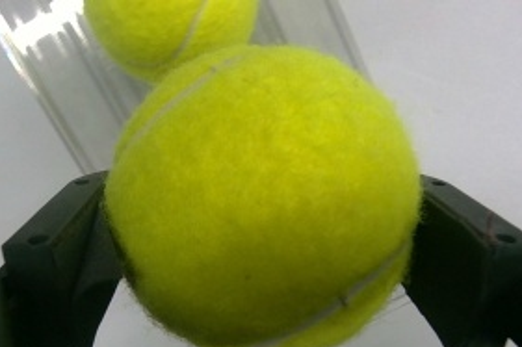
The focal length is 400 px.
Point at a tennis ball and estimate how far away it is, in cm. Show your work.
Pixel: (155, 32)
Opposite edges: (101, 40), (246, 40)
Span in the image = 246 - 101 = 145 px
Real span ≈ 5.6 cm
Depth = focal length * real span / span in the image = 400 * 5.6 / 145 = 15.4 cm
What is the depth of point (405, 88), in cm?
20.5
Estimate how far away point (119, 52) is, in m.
0.152
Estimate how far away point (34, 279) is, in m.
0.074
